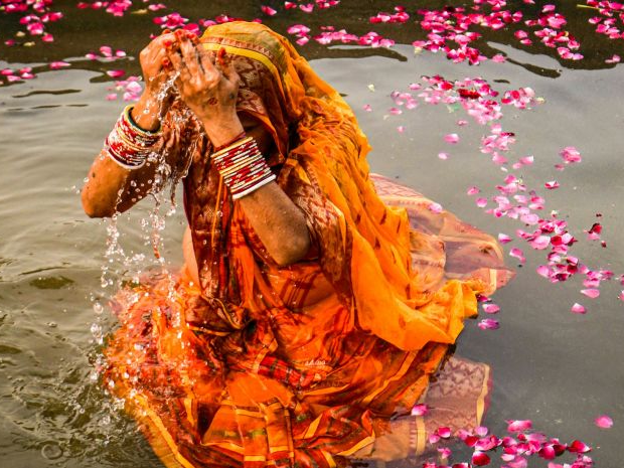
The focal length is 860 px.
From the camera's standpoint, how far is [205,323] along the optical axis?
12.6 feet

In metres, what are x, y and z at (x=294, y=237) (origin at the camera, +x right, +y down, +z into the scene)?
(-0.07, 0.01, 3.23)

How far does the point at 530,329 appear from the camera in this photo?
4844 millimetres

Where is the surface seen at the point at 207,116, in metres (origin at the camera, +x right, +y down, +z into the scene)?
(-0.36, -0.41, 2.99)

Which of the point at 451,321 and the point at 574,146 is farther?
the point at 574,146

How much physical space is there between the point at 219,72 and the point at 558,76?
16.4 feet

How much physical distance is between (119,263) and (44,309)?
573 millimetres

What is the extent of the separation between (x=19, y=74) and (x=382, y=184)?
336cm

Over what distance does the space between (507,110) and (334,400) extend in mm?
3733

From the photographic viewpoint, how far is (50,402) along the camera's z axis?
4277 mm

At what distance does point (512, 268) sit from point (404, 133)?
1.76 metres

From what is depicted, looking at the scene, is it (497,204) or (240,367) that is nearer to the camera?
(240,367)

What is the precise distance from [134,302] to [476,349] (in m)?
1.89

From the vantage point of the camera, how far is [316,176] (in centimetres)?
343

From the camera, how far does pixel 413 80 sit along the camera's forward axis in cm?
726

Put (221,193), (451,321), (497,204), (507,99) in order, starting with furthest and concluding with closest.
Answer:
(507,99), (497,204), (451,321), (221,193)

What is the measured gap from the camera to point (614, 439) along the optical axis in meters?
4.21

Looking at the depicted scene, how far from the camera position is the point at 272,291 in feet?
12.4

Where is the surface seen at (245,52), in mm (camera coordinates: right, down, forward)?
(-249, -674, 3188)

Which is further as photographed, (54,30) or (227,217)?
(54,30)

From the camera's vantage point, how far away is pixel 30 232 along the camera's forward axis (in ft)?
17.9

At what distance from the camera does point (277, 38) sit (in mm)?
3316

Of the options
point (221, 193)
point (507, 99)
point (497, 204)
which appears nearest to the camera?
point (221, 193)
